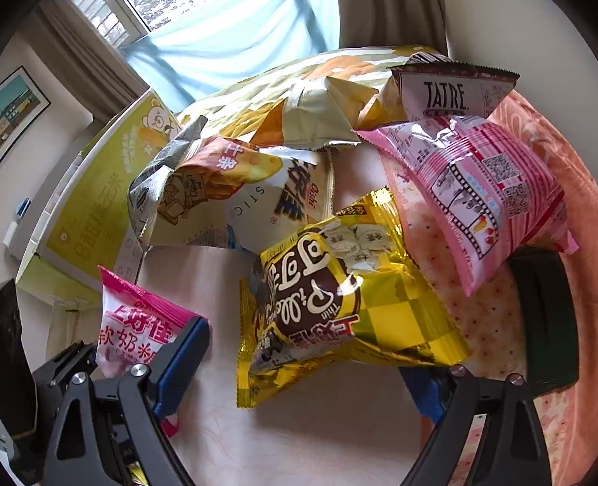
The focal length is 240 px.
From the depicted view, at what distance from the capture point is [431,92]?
0.336 feet

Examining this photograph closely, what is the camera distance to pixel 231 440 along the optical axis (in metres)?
0.11

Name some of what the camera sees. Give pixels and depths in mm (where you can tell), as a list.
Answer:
- shiny yellow chocolate bag (334, 301)
- striped pink bag (481, 192)
- bag marked TATRE (450, 96): 100 mm
- orange mat (489, 332)

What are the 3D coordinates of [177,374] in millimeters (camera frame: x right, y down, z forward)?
(-47, 50, 72)

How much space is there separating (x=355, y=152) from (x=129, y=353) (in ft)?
0.78

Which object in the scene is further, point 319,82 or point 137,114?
point 137,114

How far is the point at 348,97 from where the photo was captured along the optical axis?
18.2 centimetres

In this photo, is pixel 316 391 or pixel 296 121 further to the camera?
pixel 296 121

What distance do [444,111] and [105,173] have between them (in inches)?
11.55

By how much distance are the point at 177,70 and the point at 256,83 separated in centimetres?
71.6

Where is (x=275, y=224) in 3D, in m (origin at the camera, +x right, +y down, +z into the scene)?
(-0.013, -0.010, 0.132)

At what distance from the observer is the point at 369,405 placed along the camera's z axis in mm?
101

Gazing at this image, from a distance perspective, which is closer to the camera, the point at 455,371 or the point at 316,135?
the point at 455,371

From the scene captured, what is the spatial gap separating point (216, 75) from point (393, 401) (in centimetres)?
163.0

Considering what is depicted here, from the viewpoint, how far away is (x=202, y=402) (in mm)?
130

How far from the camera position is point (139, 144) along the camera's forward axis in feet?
0.74

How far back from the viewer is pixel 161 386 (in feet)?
0.20

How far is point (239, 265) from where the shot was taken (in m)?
0.18
